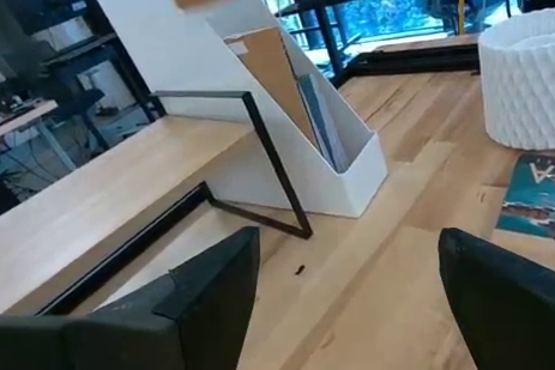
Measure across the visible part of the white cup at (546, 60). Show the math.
True span: about 16.7 cm
Edge pixels: (546, 8), (546, 149)
Span in pixels = 149 - 8 = 141 px
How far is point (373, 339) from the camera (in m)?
0.31
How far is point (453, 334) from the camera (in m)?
0.29
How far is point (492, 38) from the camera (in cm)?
45.2
